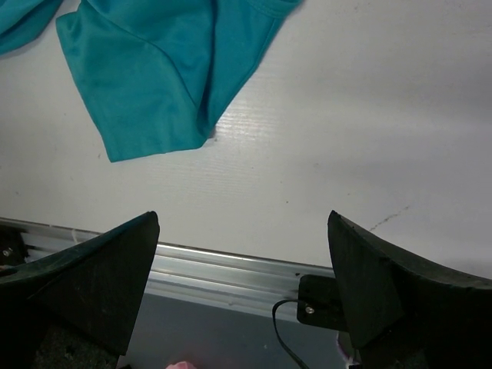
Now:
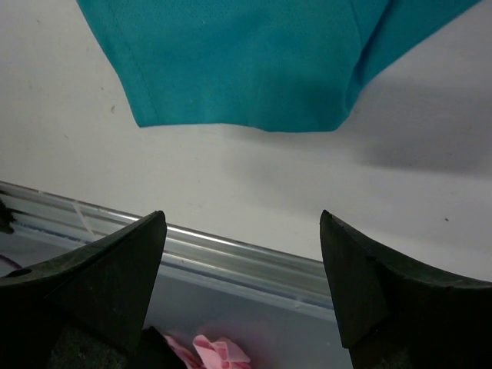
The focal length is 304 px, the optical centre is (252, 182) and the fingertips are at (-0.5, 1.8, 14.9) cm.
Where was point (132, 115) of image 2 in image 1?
[107, 155]
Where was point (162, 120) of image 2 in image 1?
[123, 156]
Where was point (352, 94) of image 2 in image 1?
[203, 127]
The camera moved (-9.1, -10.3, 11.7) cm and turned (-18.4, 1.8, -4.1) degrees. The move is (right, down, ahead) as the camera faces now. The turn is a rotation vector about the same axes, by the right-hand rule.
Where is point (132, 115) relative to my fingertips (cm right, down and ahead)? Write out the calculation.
In image 1: (107, 155)
Lens distortion: small
With the camera's turn undone = (107, 155) rotated by (18.4, -1.8, 4.1) degrees = (87, 36)
Shift in y = 36 - 115 = -79 px
Pixels from centre = 36 - 182 = -146 px
Depth = (focal length × move down - pixels from centre × move ahead) / shift = (304 × (-10.3) - (-146) × 11.7) / (-79) = (-3131.2 - (-1708.2)) / (-79) = -1423 / (-79) = 18.0 cm
Right of the camera = (x - centre x) × depth / focal length = (132 - 252) × 18.0 / 304 = -7.1 cm
Down from the camera = (y - centre y) × depth / focal length = (115 - 182) × 18.0 / 304 = -4.0 cm
Offset = (right, down, depth) - fingertips = (-7.1, -4.0, 18.0) - (-0.5, 1.8, 14.9) = (-6.6, -5.8, 3.1) cm
Would closing now pinch that exact spot? no
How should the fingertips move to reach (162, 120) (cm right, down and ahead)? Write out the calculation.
In image 1: (123, 156)
Lens distortion: small
With the camera's turn undone = (123, 156) rotated by (18.4, -1.8, 4.1) degrees = (105, 39)
Shift in y = 39 - 120 = -81 px
Pixels from centre = 39 - 182 = -143 px
Depth = (focal length × move down - pixels from centre × move ahead) / shift = (304 × (-10.3) - (-143) × 11.7) / (-81) = (-3131.2 - (-1673.1)) / (-81) = -1458.1 / (-81) = 18.0 cm
Right of the camera = (x - centre x) × depth / focal length = (162 - 252) × 18.0 / 304 = -5.3 cm
Down from the camera = (y - centre y) × depth / focal length = (120 - 182) × 18.0 / 304 = -3.7 cm
Offset = (right, down, depth) - fingertips = (-5.3, -3.7, 18.0) - (-0.5, 1.8, 14.9) = (-4.8, -5.5, 3.1) cm
Would closing now pinch that exact spot? no
